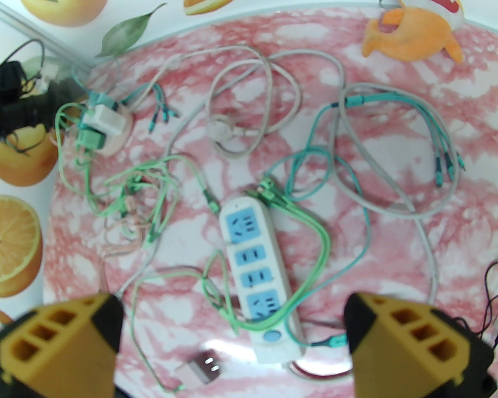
Query: Sorting items by how far they are from the camera, closest first, does the loose pinkish plug seen at column 198, row 370 come after the round pink socket?
Result: no
Query: If the arm must approach the round pink socket from the side without crossing over the white power strip in the image, should it come from the right or left?
Result: left
Query: After swapping the positions of the white power strip and the white plug seen at column 105, row 118 in an editor, which side of the white power strip is the white plug seen at column 105, row 118 on, right or left?
Result: right
Query: If the image is covered over from the top downward, is the loose pinkish plug seen at column 198, row 370 hidden before the round pink socket?
Result: no
Query: Suppose two grippers wait at opposite side edges of the image. Which one, left or right, has the shorter reach to the round pink socket?
Result: left
Query: If a robot mixed up left and right and fetched what it thought was the right one of the loose pinkish plug seen at column 198, row 370 and the white plug seen at column 105, row 118 in this image, which would it bring, the loose pinkish plug seen at column 198, row 370 or the white plug seen at column 105, row 118?
Result: the white plug
